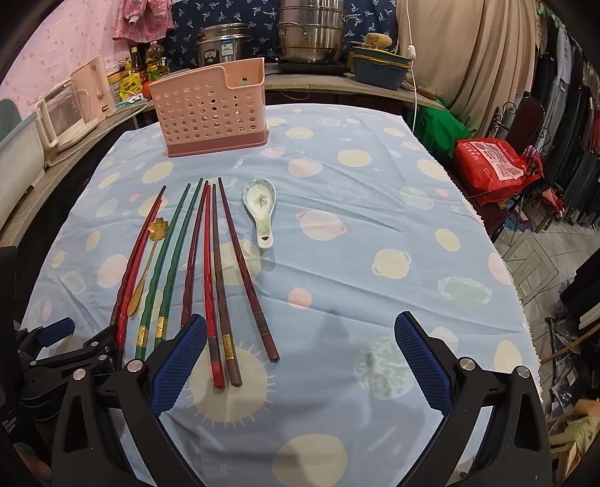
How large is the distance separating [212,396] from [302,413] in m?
0.065

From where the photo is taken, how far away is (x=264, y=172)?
29.5 cm

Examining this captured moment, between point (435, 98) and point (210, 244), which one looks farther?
point (435, 98)

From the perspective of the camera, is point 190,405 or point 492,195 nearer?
point 190,405

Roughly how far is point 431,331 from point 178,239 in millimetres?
257

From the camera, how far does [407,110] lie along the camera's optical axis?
734 millimetres

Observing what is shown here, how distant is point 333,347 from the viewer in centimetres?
16.1

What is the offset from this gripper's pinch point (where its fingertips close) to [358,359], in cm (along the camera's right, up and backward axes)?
(4.1, -4.3, -2.6)

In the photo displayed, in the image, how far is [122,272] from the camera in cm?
19.6

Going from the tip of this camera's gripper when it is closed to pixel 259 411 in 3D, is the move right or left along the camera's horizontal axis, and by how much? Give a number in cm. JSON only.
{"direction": "left", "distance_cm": 3.0}

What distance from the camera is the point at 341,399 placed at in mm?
138

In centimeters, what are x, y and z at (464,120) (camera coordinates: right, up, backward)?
(92.6, 74.8, -91.6)

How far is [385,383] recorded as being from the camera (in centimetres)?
14.3

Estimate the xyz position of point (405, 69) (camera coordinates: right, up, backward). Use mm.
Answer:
(357, 629, -552)

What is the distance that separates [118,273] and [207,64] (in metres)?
0.960

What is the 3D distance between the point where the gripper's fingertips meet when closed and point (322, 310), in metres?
0.054

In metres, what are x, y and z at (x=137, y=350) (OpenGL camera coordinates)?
(-0.139, -0.084, -0.147)

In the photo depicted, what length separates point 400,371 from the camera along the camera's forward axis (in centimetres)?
14.8

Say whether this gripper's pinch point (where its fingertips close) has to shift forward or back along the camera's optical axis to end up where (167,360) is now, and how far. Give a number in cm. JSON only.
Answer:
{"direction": "back", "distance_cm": 5.9}

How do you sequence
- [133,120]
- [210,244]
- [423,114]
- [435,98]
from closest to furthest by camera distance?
1. [210,244]
2. [133,120]
3. [435,98]
4. [423,114]

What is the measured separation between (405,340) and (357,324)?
76 mm

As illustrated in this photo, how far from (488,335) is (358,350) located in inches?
5.38

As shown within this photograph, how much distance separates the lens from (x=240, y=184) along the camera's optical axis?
0.915 ft

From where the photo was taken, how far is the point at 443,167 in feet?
2.767

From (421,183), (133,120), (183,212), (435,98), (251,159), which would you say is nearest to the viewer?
(183,212)

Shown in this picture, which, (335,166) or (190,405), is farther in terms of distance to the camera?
(335,166)
